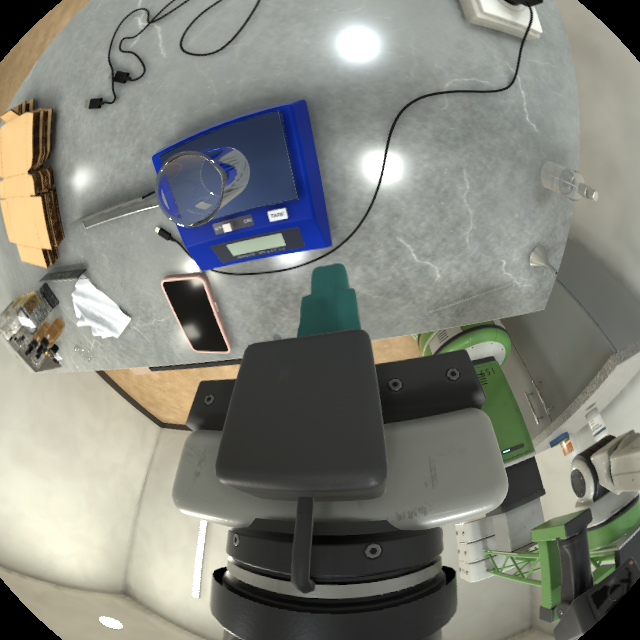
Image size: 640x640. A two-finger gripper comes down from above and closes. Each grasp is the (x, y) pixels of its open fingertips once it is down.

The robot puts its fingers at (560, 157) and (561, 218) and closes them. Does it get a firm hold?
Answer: No

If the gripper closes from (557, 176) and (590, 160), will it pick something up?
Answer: No

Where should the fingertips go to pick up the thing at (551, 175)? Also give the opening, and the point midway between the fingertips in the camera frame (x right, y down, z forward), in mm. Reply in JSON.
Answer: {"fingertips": [[567, 205], [582, 164]], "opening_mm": 59, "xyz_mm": [288, -152, 139]}

